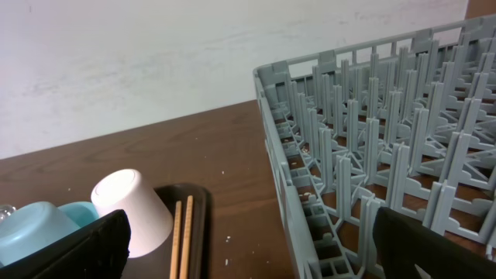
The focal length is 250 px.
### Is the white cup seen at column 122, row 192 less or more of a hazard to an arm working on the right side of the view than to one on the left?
Less

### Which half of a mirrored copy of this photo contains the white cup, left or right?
Right

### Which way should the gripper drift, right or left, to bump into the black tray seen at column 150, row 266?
Left

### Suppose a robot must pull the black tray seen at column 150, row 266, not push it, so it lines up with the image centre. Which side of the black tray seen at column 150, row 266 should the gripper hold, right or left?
Right

